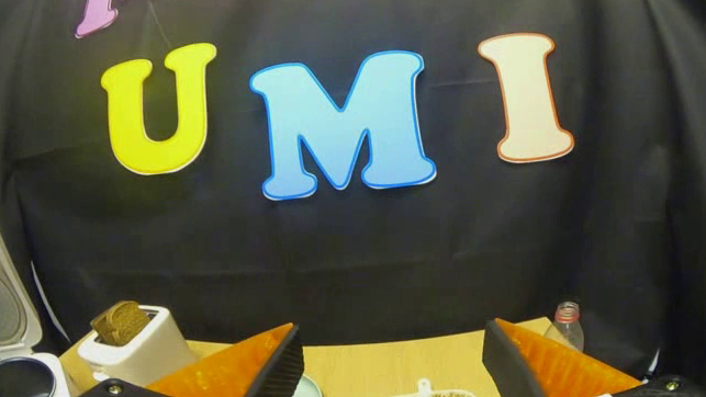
Q: The point at (291, 2) — depth in cm?
A: 63.0
Q: What's the depth to the point at (345, 305) in cm?
A: 69.4
Q: Is the gap between the camera and the point at (419, 371) smaller than 20 cm? Return a boolean.
A: false
Q: Give an estimate of the distance between the point at (142, 332) and the point at (345, 305). [cm]
A: 40.3
